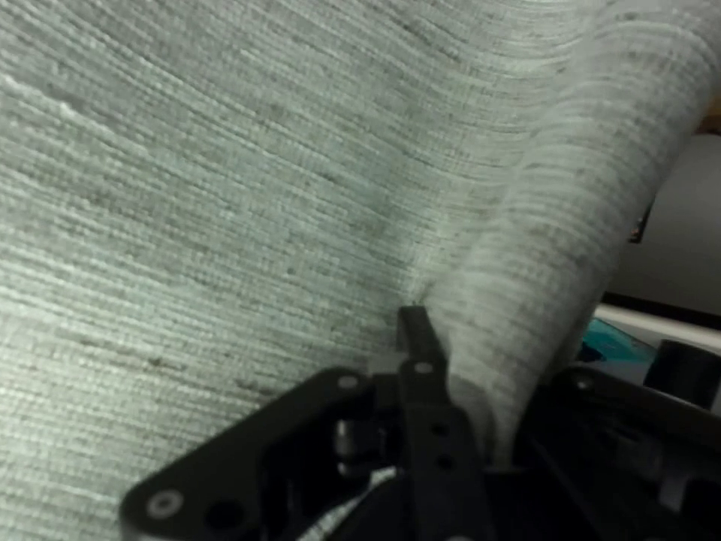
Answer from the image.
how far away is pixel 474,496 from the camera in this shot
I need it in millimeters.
Close to 80 millimeters.
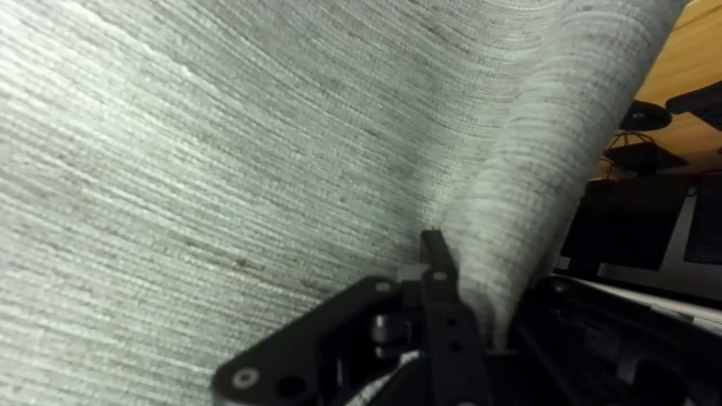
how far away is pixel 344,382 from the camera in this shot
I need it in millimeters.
Close to 108 millimeters.
